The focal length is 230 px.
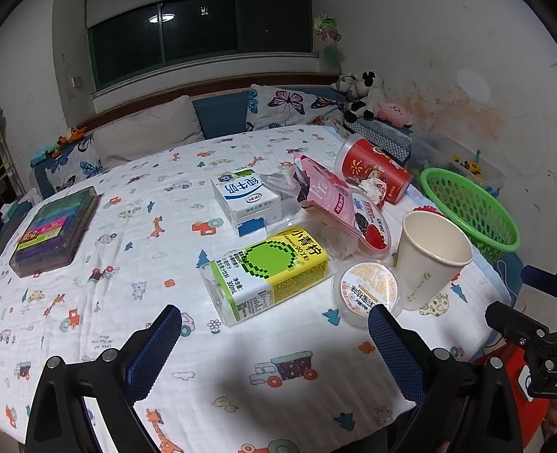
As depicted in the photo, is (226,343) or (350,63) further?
(350,63)

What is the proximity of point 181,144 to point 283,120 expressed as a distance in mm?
570

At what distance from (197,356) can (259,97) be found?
1304 mm

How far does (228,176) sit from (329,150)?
11.01 inches

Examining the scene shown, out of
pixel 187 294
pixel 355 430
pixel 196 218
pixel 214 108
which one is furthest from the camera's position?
pixel 214 108

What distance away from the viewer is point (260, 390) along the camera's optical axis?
0.154 metres

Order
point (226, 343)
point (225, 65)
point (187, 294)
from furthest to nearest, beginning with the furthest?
point (225, 65), point (187, 294), point (226, 343)

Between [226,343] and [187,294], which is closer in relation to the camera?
[226,343]

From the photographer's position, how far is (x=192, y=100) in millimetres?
1145

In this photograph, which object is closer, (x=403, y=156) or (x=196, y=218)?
(x=196, y=218)

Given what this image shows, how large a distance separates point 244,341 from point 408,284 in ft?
0.527

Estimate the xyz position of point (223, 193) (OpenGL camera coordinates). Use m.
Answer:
(-0.073, 0.045, -0.300)

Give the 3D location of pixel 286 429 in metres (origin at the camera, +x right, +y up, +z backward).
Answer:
(0.007, -0.155, -0.127)

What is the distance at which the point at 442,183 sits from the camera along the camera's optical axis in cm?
45.4

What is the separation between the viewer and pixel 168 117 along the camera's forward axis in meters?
1.009

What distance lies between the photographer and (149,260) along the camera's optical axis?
0.267 m

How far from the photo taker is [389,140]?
1085 mm

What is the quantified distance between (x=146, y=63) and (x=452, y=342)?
239.4 cm

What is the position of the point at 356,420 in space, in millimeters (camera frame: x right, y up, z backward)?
(64, -152, -128)

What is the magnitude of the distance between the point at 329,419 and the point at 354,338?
79 millimetres

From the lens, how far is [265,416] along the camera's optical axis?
0.136m

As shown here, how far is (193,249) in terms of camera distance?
0.919 ft

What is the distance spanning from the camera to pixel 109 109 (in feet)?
4.372
